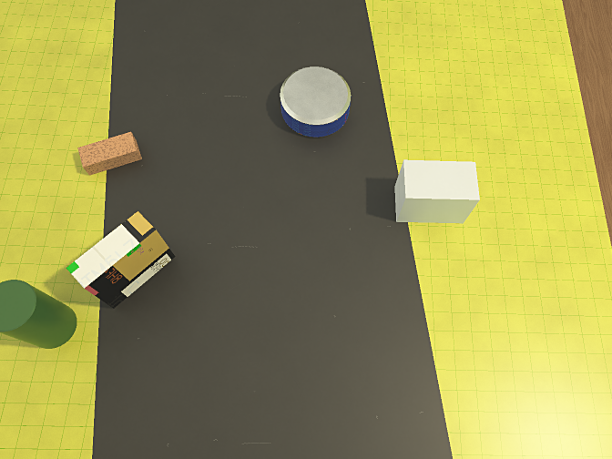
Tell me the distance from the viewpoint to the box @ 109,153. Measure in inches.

Somewhere near 23.6 in.

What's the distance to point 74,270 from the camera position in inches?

It's roughly 19.2 in from the lens.

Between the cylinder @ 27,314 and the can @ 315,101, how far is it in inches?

Roughly 14.5 in in a straight line.

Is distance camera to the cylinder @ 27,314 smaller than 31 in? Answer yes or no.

Yes.

